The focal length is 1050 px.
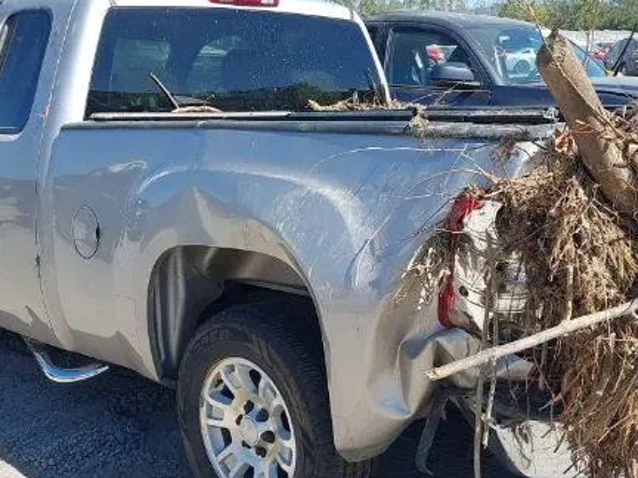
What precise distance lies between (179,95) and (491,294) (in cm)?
255

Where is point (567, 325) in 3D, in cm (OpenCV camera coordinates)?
(62, 22, 260)

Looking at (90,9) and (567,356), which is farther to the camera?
(90,9)

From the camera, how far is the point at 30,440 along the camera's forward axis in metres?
5.04

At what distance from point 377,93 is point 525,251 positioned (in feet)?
9.88

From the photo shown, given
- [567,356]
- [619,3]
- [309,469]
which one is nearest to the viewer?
[567,356]

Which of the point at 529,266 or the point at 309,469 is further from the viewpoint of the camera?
the point at 309,469

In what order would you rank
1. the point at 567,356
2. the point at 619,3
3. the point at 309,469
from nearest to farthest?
the point at 567,356 < the point at 309,469 < the point at 619,3

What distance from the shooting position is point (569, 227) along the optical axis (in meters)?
2.68

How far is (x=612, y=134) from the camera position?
2741mm

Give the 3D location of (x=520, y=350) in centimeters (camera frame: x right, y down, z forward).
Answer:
(52, 29, 267)

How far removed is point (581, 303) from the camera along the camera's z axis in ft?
8.81

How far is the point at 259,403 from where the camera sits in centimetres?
378

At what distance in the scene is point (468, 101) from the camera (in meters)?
8.73

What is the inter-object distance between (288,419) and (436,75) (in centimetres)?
589

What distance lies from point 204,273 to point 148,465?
1136mm

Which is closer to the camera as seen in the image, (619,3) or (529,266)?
(529,266)

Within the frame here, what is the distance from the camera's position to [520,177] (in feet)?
9.40

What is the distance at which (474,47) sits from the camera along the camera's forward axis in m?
9.11

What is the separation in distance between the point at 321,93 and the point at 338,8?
571 millimetres

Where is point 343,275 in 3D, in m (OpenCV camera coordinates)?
(0.07, 0.11, 3.17)

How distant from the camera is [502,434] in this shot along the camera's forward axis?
2942 millimetres

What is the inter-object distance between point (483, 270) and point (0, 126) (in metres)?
2.95
